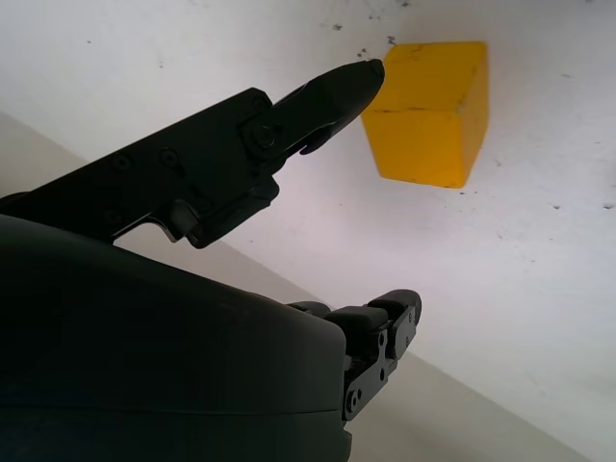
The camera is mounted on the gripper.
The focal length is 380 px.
Relative to the camera, the spot at (496, 327) is deeper than the spot at (570, 188) by 21.2 centimetres.
The spot at (595, 73) lies at roughly 16.6 centimetres from the camera.
From the camera's viewpoint, the farther of the spot at (45, 155) and the spot at (428, 419) is the spot at (428, 419).
